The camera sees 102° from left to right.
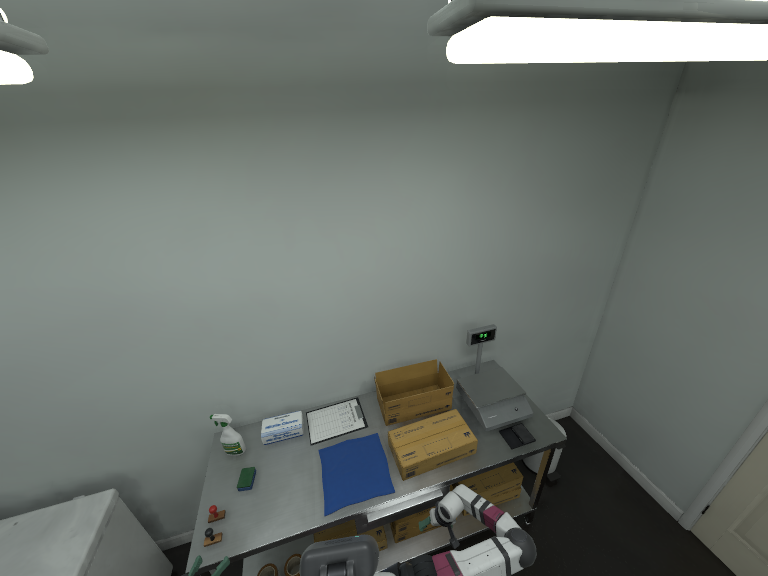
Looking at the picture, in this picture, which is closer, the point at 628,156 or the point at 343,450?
the point at 343,450

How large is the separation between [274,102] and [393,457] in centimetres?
166.4

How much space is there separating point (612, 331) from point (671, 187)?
1.01 m

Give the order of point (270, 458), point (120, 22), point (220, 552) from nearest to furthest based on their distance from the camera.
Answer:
point (120, 22) → point (220, 552) → point (270, 458)

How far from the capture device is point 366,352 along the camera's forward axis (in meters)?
1.83

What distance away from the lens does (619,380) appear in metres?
2.28

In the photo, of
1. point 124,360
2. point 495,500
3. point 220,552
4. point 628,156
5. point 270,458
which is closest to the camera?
point 220,552

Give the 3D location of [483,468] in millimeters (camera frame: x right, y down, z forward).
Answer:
(482, 874, 1514)

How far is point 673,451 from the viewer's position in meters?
2.00

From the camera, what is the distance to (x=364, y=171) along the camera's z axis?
4.521 ft

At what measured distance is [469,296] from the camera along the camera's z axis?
1.87m

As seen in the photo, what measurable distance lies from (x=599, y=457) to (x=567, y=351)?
88.8cm

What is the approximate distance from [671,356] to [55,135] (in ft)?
10.24

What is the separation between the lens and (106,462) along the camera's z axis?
5.395ft

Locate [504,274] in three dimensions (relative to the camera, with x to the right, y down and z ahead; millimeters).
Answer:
(721, -81, 1872)

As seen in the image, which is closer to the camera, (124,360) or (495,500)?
(124,360)

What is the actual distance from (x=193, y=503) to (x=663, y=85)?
358.1 centimetres

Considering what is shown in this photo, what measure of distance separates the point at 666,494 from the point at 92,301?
136.29 inches

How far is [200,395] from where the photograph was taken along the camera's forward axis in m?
1.63

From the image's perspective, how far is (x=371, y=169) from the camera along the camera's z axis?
1.38m

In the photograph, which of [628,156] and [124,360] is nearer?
[124,360]

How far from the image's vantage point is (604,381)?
94.60 inches

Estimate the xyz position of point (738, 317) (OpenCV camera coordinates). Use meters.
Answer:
(1.789, 0.149, 1.579)
